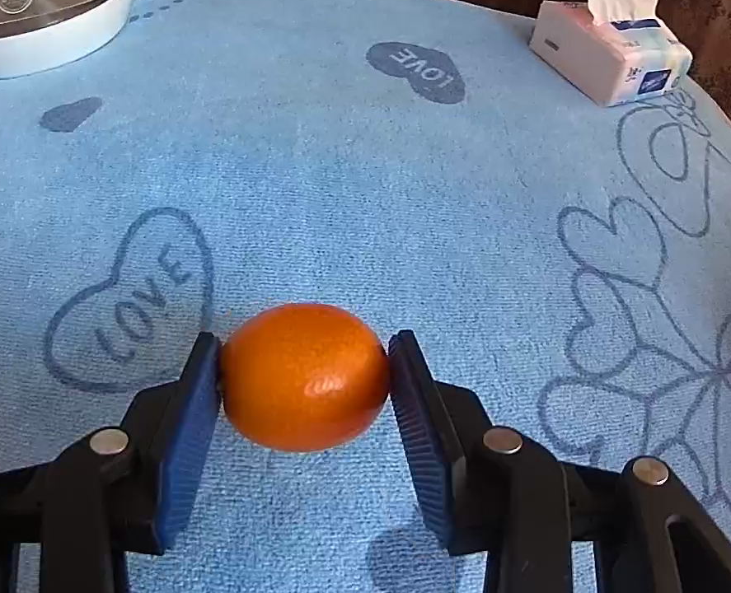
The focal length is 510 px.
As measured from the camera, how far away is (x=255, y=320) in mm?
114

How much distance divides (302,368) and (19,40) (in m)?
0.265

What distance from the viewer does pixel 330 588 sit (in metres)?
0.128

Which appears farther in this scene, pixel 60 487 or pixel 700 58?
pixel 700 58

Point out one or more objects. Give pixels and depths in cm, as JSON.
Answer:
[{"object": "tissue pack", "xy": [612, 47], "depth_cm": 30.3}]

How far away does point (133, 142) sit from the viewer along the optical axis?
0.211 m

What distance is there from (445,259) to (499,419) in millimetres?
72

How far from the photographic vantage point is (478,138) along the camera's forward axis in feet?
0.870

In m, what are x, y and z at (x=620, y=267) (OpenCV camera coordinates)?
(0.125, -0.010, 0.225)

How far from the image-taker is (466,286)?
20.3cm

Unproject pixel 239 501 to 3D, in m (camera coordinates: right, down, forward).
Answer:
(-0.035, 0.062, 0.138)

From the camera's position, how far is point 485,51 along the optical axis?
34.6cm

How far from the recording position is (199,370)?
99mm

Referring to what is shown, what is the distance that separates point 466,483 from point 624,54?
34.2cm

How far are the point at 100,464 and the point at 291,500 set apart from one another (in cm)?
8.3

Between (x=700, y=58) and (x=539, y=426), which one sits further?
(x=700, y=58)

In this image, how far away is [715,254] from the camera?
249 mm

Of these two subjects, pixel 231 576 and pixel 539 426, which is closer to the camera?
pixel 231 576
